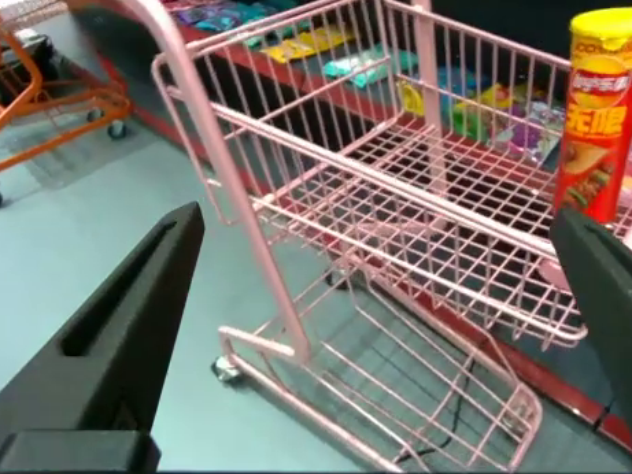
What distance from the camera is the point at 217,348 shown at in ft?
3.470

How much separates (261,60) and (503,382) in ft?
2.982

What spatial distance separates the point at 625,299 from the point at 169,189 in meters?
1.542

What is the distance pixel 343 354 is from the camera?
1.001 meters

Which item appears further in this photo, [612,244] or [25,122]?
[25,122]

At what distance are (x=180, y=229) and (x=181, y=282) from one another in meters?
0.014

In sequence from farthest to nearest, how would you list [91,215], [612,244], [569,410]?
[91,215] → [569,410] → [612,244]

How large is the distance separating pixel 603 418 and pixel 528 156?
51.5cm

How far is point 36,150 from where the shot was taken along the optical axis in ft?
5.238

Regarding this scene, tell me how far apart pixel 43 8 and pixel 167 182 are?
0.653 m

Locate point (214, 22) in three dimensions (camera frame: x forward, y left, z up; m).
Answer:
(1.189, 0.263, 0.564)

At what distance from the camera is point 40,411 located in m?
0.073

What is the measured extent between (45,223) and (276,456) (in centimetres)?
110.8

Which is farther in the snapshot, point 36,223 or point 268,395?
point 36,223

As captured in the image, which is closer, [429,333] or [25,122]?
[429,333]

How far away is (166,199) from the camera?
1.489 m

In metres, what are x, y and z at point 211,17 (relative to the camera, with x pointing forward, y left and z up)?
(1.222, 0.278, 0.595)

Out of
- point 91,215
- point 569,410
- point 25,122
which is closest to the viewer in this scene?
point 569,410

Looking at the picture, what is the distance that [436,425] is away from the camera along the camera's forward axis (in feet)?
2.798

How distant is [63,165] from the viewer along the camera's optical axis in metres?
1.707

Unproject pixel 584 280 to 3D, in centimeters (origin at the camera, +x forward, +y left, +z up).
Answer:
(10.6, -6.7, -1.1)

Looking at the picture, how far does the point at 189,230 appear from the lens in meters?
0.120

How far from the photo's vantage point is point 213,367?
0.981 metres
